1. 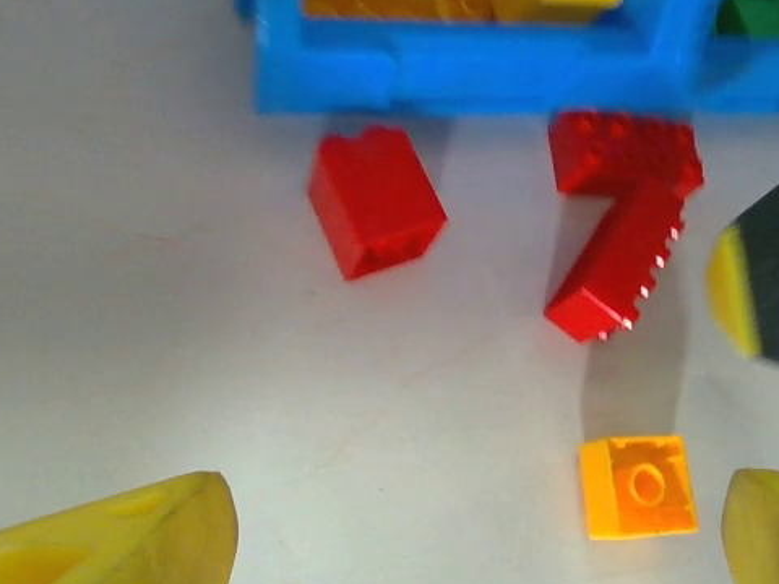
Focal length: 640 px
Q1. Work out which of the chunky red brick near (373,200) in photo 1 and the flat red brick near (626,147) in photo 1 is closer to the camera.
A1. The chunky red brick is the nearer one.

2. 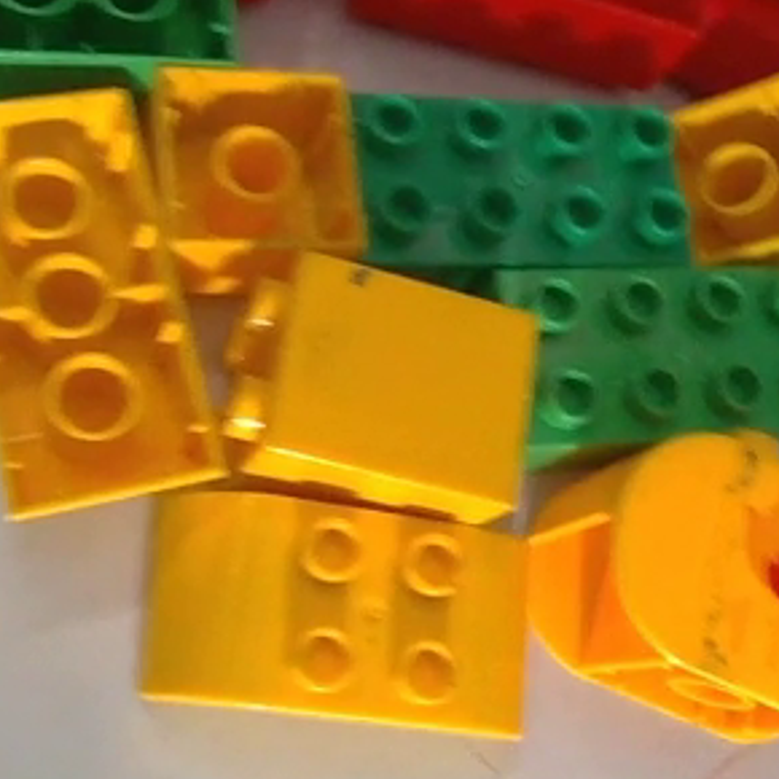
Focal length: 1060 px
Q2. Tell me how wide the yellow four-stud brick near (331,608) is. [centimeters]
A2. 3cm, roughly.

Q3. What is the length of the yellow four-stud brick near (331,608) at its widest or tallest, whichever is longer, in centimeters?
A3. Looks like 6cm.

